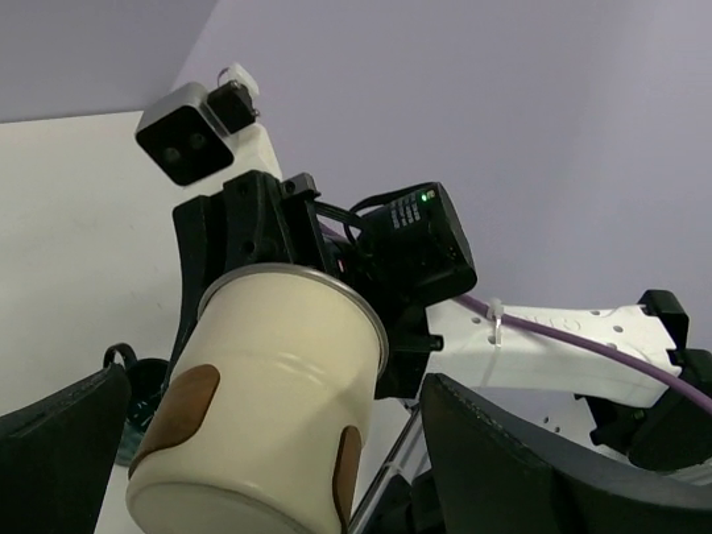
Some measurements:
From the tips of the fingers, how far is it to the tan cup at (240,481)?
The gap is 3.2 centimeters.

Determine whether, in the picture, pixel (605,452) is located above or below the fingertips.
Pixel (605,452) appears below the fingertips in the picture.

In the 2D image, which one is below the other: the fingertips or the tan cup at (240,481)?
The tan cup at (240,481) appears below the fingertips in the 2D image.

